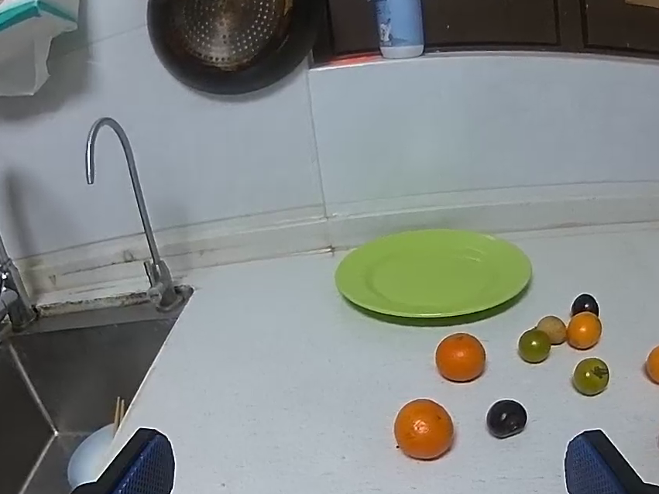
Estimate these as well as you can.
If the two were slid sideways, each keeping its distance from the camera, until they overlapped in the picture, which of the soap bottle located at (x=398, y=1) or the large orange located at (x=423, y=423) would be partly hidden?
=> the soap bottle
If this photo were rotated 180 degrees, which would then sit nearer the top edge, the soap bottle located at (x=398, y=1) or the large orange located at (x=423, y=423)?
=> the large orange
